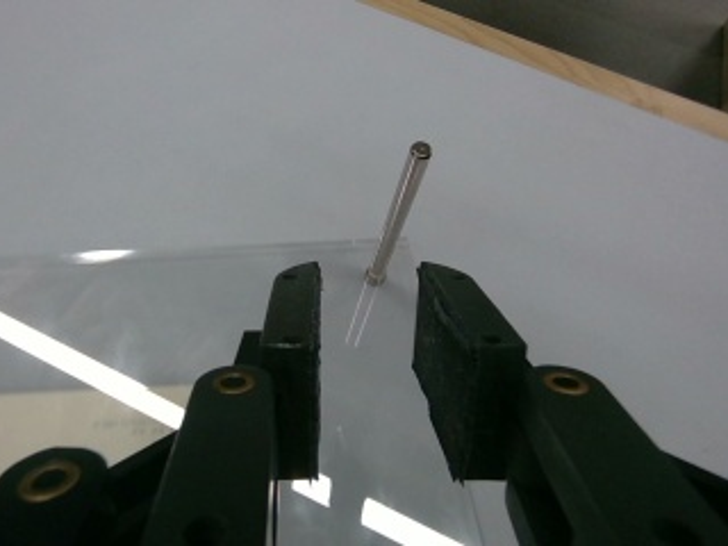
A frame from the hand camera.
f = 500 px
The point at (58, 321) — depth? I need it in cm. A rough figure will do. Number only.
16

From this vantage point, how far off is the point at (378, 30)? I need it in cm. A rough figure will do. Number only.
27

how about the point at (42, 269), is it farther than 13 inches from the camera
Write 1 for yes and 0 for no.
0

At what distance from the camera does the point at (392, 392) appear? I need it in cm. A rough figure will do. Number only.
17

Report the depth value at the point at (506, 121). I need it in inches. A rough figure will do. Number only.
10

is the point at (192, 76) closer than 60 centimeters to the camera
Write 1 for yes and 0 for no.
1

